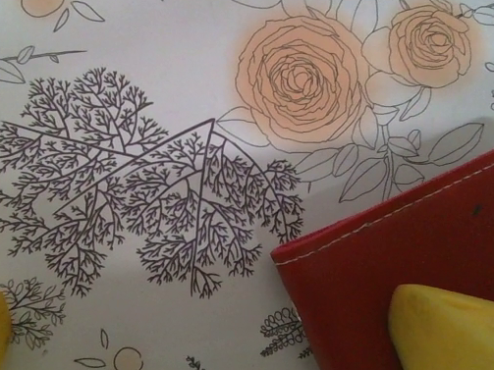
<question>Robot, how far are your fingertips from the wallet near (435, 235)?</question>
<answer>approximately 0.061 m</answer>
